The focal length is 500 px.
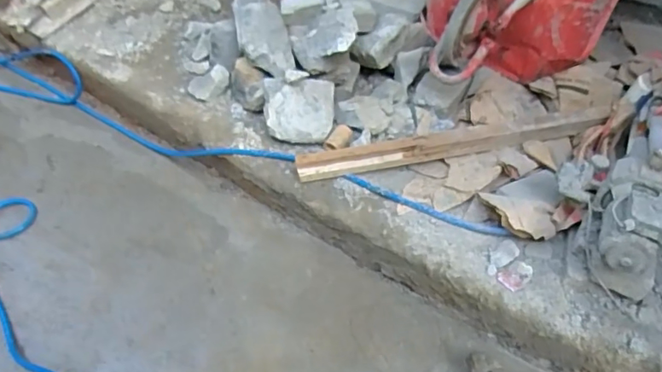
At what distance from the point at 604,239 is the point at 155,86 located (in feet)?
4.978

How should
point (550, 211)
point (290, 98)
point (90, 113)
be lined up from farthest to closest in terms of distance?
point (90, 113), point (290, 98), point (550, 211)

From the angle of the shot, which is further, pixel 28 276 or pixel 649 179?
pixel 28 276

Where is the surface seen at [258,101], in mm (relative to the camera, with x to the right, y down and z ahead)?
(-241, -281, 1696)

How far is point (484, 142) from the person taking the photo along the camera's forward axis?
1619 mm

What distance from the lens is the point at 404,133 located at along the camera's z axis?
1.747 meters

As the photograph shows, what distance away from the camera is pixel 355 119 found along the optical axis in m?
1.720

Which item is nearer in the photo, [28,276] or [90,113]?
[28,276]

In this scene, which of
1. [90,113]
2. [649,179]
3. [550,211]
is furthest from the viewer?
[90,113]

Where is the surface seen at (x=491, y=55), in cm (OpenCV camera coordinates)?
(57.9, -46.4, 184.0)

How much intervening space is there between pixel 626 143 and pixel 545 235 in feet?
1.663

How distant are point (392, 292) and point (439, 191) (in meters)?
0.344

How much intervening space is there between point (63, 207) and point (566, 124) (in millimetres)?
1690

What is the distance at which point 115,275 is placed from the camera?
155.8 centimetres

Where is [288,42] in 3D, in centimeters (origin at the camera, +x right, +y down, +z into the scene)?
(-13.8, -46.7, 166.9)

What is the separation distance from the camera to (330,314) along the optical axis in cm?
149.8

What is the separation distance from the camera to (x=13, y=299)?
1458 mm

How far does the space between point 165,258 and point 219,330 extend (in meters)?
0.313

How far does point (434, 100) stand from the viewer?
1774mm

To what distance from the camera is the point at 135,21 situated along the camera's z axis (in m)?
2.030

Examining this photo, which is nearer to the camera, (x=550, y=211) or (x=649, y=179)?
(x=649, y=179)

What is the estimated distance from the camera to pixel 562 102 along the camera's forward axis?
1.754m

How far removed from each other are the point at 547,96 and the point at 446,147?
451 millimetres
